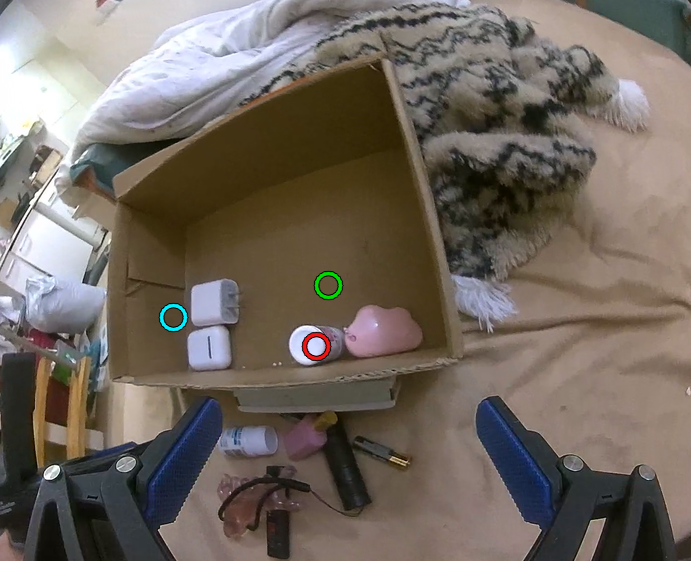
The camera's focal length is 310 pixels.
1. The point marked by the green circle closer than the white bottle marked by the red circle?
no
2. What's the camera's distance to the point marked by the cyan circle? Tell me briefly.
29.5 cm, roughly.
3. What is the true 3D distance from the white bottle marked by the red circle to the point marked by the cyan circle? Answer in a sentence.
The distance is about 19.5 cm.
